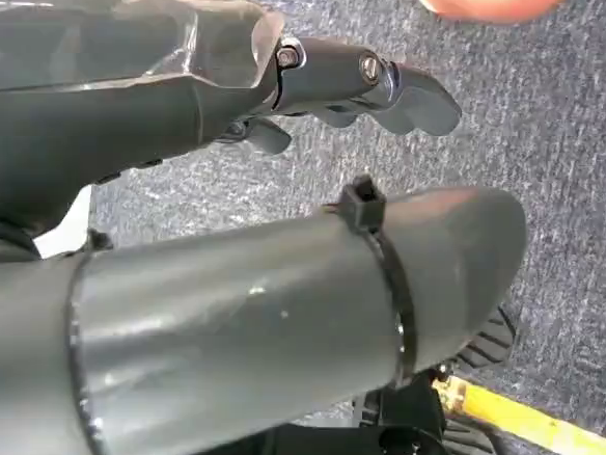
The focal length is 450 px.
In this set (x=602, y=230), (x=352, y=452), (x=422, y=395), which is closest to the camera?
(x=352, y=452)

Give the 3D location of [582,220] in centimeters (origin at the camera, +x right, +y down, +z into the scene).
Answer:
(33.9, -0.8, 50.7)

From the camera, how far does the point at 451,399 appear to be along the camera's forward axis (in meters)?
0.614

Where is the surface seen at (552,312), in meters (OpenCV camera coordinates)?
(0.316, 0.107, 0.531)

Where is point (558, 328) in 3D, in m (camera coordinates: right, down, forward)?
(0.323, 0.128, 0.528)

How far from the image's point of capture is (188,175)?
3.086 feet

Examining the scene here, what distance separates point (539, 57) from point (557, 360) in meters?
0.382

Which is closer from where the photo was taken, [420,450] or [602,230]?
[420,450]

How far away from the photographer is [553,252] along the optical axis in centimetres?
52.7

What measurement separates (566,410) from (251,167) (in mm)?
626

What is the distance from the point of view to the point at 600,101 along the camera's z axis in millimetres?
490

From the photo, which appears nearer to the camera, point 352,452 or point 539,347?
point 352,452

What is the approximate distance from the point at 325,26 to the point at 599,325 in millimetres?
580

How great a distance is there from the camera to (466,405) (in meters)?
0.603

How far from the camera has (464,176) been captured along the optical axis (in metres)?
0.591

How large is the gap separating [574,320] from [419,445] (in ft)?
1.153

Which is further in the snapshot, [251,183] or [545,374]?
[251,183]

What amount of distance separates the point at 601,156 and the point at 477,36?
22.0cm

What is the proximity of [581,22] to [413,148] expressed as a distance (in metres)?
0.252

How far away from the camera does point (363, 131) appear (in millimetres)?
681

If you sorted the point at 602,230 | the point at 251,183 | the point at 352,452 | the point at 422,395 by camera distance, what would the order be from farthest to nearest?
the point at 251,183
the point at 602,230
the point at 422,395
the point at 352,452

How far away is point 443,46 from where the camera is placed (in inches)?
23.51

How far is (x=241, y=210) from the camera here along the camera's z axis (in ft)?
2.808
